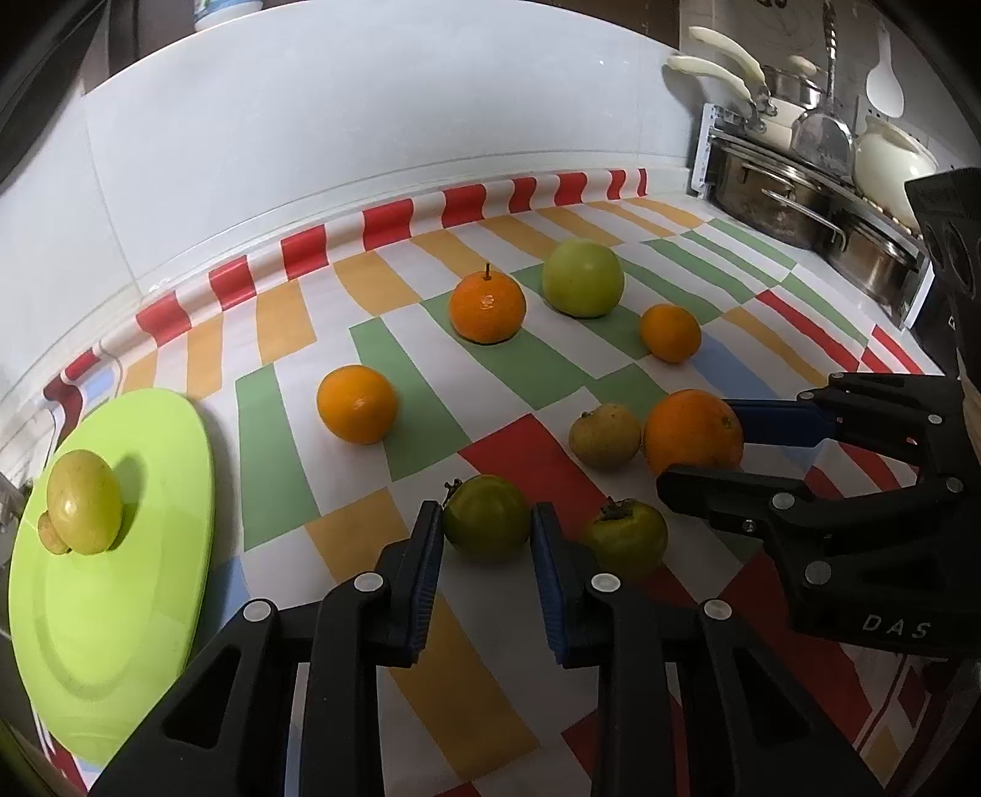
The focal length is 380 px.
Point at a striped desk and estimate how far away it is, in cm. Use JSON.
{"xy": [429, 675], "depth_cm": 9.7}
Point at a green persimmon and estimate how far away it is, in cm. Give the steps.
Pixel: (485, 518)
Edge pixels: (486, 474), (486, 563)
Apparent span = 563 - 474 = 89 px
True span ~ 2.8 cm
Distance from the camera = focal length * true span / apparent span = 380 * 2.8 / 89 = 12.0 cm
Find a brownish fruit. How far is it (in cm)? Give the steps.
Pixel: (604, 437)
Edge pixels: (581, 462), (631, 412)
Apparent span = sqrt((631 - 581)**2 + (462 - 412)**2) = 71 px
True span ~ 2.7 cm
Distance from the camera = focal length * true span / apparent span = 380 * 2.7 / 71 = 14.5 cm
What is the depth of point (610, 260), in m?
0.20
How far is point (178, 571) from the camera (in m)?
0.10
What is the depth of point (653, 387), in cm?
17.7
